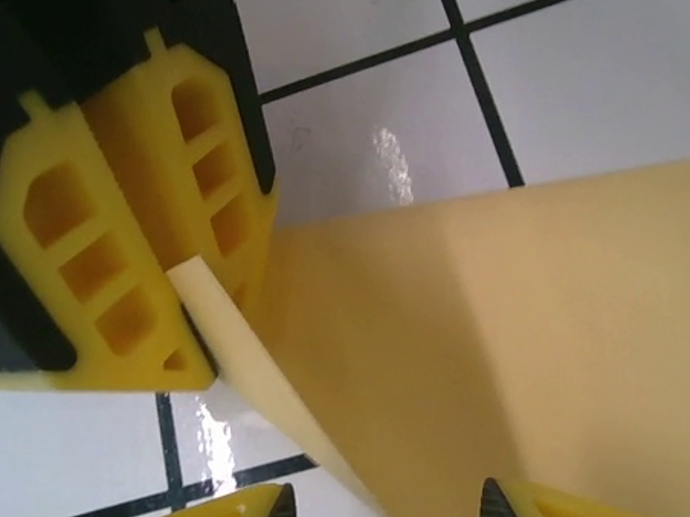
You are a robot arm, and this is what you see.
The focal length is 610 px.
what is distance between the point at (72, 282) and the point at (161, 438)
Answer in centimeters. 7.1 cm
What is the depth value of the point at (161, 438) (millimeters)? 149 mm
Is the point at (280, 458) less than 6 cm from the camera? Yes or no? no
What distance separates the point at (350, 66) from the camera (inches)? 6.8 in
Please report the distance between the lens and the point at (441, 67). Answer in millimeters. 165 mm
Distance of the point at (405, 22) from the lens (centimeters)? 17.2 cm
